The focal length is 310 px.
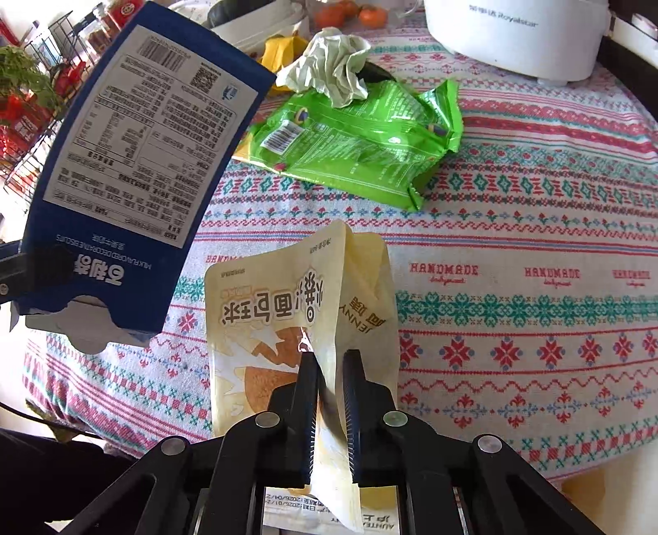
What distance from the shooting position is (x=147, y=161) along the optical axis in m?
0.121

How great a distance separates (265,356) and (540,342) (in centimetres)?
14.5

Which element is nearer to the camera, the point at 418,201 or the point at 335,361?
the point at 335,361

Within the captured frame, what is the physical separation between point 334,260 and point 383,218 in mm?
112

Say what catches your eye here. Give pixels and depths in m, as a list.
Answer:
- pale yellow snack bag [288,305]: 0.108 m
- green wrapper [362,136]: 0.226 m
- crumpled tissue [333,70]: 0.218 m

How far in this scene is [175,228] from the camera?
144 mm

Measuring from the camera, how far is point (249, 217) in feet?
0.726

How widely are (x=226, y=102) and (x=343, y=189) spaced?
9.6 cm

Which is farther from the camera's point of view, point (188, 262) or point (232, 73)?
point (188, 262)

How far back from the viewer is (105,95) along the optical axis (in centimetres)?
9.2

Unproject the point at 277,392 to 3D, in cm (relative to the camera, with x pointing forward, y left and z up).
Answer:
(7.7, 1.4, -3.0)

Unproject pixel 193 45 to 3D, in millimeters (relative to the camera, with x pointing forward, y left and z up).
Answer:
(109, 69, 116)

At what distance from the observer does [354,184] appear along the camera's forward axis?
192 mm

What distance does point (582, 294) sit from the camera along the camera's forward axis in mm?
142

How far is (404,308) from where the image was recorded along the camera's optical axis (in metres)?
0.169

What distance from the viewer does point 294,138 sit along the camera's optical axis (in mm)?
235

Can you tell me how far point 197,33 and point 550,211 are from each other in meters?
0.238

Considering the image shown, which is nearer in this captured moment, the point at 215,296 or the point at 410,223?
the point at 215,296
